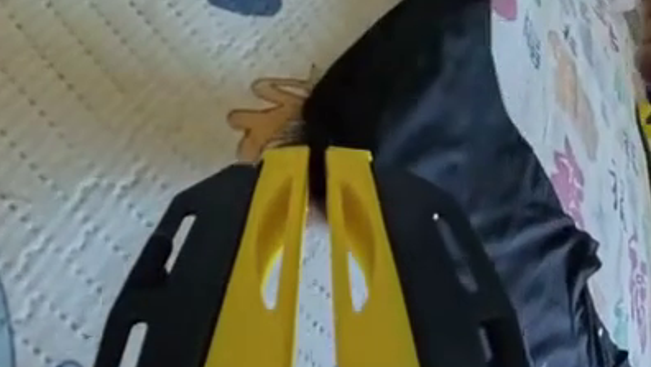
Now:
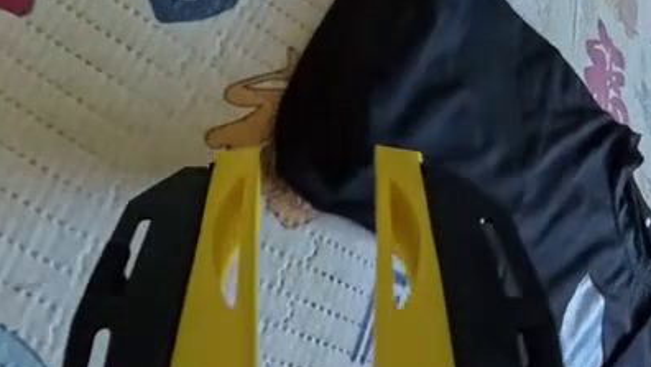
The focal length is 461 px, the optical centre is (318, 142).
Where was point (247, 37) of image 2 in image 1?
[279, 44]
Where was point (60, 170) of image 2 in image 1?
[86, 94]
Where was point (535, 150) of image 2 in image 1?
[507, 231]
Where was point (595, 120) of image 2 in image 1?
[559, 221]
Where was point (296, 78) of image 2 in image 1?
[316, 91]
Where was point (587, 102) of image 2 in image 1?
[553, 203]
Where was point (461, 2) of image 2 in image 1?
[463, 67]
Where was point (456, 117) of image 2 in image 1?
[448, 171]
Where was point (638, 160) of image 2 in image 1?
[595, 265]
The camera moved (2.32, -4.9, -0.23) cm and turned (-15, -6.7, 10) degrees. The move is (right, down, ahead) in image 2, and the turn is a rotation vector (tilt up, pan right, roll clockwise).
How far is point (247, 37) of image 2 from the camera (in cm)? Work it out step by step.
Match in image 1: (279, 44)
Lens distortion: small
Corrected for the turn = (279, 44) rotated by (15, 6.7, -10) degrees = (303, -87)
Shift in y = -87 - 37 = -124 px
Pixels from centre = -87 - 142 = -229 px
Depth = (focal length * move down - pixels from centre * move ahead) / shift = (461 * (-4.9) - (-229) * (-0.23)) / (-124) = (-2258.9 - 52.67) / (-124) = -2311.57 / (-124) = 18.6 cm
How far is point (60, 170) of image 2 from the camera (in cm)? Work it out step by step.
Match in image 1: (86, 94)
Lens distortion: too large to triangulate
Depth by eye: about 14.1 cm
